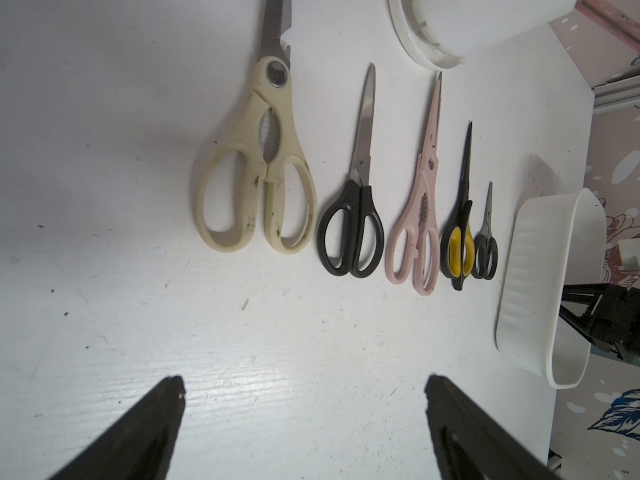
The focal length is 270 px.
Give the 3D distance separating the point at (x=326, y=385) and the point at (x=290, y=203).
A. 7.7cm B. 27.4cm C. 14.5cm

C.

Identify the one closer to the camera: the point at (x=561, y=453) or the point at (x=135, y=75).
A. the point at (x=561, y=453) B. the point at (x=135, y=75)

B.

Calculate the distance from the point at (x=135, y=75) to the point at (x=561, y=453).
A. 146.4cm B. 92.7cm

B.

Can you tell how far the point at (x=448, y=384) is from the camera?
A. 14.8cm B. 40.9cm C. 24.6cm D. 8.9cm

D.

